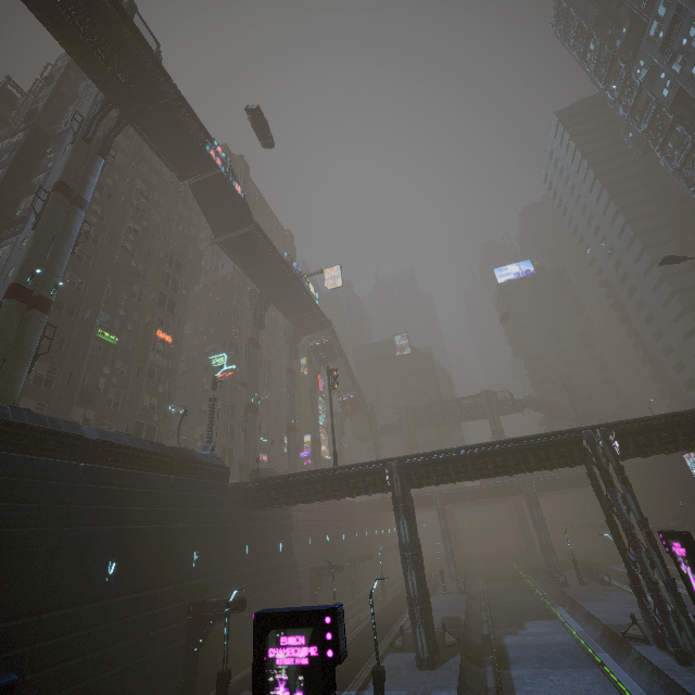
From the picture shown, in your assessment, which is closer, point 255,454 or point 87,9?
point 87,9

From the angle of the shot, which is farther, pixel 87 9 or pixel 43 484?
pixel 87 9

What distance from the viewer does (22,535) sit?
1405 cm

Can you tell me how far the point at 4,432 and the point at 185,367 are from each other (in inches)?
1332

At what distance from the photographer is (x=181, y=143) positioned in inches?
1282

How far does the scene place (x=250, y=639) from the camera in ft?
84.1

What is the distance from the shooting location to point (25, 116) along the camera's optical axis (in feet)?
113

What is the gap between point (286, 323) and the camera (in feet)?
245

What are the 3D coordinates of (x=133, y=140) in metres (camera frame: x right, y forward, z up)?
(-26.25, 42.53, 25.32)

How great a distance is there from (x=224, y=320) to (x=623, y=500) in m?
48.1

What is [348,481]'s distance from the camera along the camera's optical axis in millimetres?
26328

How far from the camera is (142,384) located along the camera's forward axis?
3359cm

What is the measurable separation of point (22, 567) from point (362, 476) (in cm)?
1880

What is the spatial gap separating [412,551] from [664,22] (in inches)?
2412

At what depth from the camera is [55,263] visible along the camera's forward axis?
74.0 ft

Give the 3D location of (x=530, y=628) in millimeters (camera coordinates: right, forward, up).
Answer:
(15706, 29828, -24096)

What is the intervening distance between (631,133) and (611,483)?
5493 cm

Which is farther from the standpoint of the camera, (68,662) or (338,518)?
(338,518)

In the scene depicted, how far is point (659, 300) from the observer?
5541cm

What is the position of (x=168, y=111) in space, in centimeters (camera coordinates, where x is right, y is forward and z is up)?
(-1545, 3006, 2043)

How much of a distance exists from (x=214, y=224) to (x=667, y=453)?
44075mm

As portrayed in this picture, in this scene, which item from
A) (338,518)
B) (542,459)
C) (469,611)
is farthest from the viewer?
(338,518)

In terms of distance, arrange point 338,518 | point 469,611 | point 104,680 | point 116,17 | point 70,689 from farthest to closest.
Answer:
point 338,518 → point 469,611 → point 116,17 → point 104,680 → point 70,689
